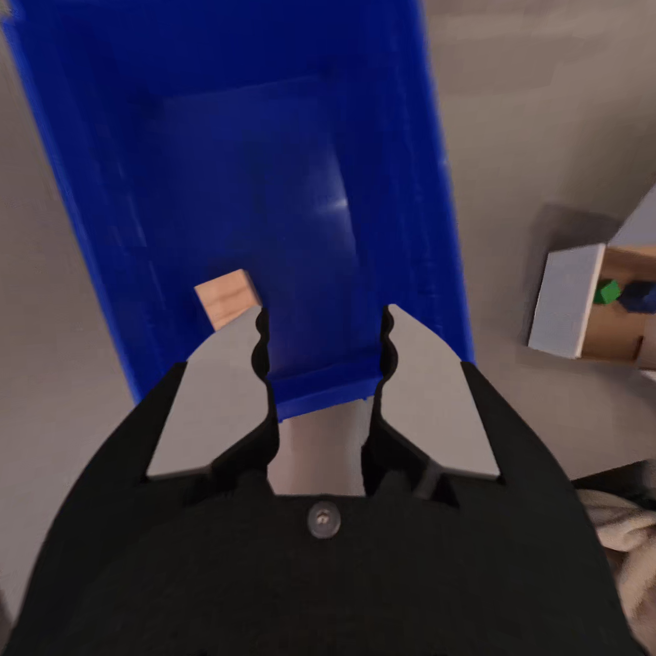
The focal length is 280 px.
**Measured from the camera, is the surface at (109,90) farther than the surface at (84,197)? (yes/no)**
yes

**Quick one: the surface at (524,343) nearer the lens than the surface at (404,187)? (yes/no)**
no

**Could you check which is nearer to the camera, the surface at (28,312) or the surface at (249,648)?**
the surface at (249,648)

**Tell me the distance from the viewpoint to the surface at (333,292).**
approx. 27.0 cm

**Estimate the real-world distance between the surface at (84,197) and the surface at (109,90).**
approx. 10.7 cm

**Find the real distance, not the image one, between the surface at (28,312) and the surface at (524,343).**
approx. 48.5 cm

